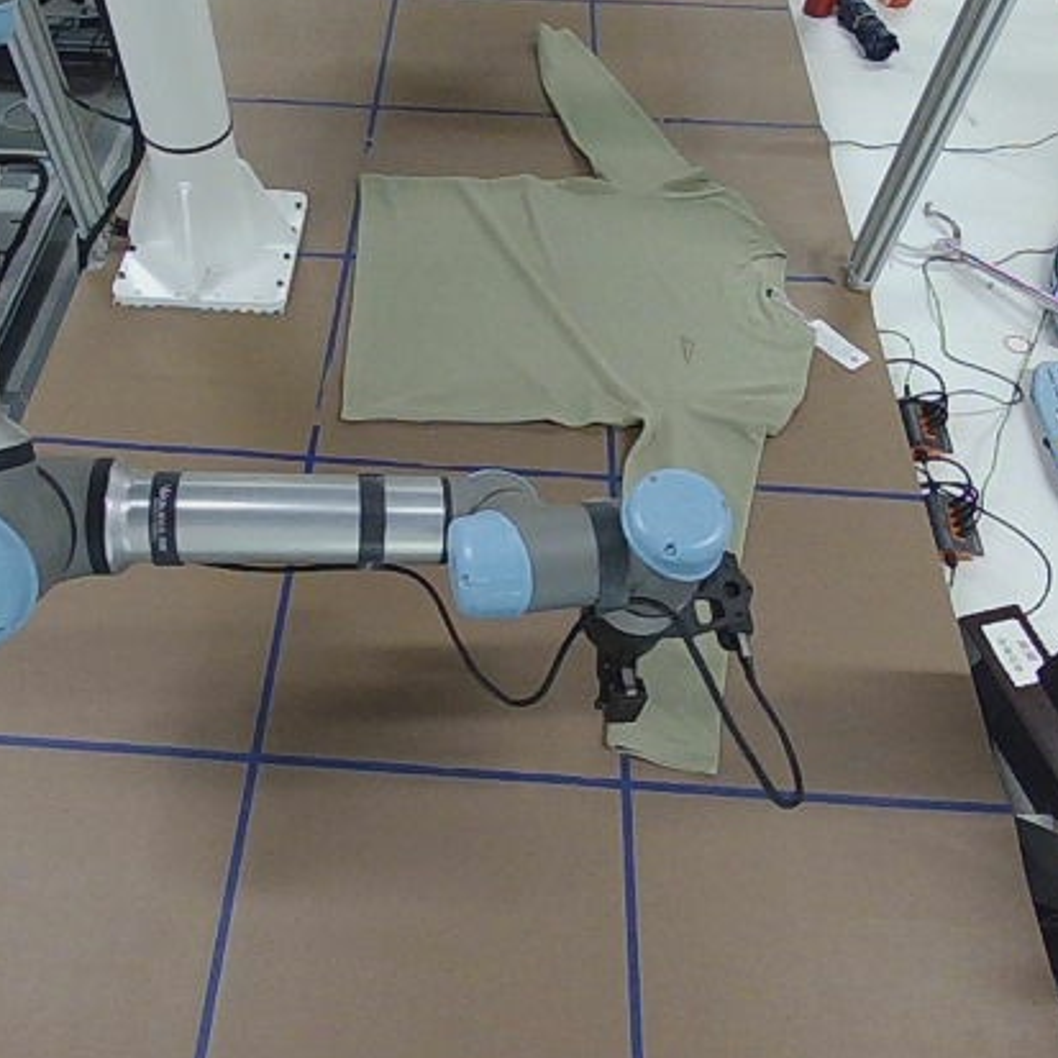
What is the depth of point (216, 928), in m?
0.923
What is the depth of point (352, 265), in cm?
145.8
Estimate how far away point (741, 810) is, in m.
0.989
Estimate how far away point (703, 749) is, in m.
1.023
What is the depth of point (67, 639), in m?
1.100
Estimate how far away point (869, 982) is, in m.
0.896
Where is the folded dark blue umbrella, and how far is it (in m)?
(854, 11), 2.044 m
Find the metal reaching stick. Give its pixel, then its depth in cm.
(992, 277), 160.5 cm
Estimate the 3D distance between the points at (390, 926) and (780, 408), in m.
0.830
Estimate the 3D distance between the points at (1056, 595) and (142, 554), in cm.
117.0
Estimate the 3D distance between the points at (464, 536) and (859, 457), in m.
0.813
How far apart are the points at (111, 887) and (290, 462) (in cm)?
54.7
